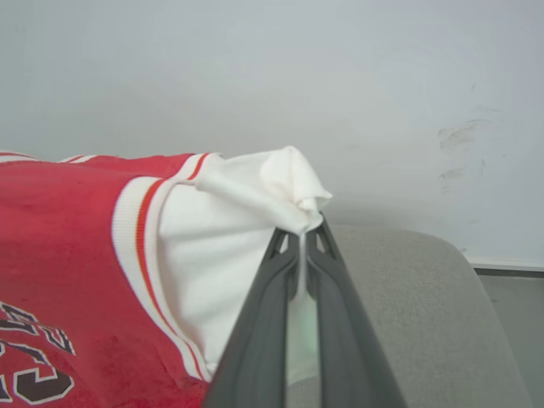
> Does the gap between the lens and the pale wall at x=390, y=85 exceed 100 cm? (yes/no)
No
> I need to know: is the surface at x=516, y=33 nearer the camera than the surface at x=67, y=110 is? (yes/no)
Yes
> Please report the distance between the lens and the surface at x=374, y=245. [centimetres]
43.5
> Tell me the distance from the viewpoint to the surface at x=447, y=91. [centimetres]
41.5
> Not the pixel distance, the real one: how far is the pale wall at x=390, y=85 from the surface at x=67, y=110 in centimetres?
57.2
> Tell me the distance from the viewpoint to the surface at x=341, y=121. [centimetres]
47.6
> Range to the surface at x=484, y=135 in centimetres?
45.5
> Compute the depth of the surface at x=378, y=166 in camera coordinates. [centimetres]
53.1
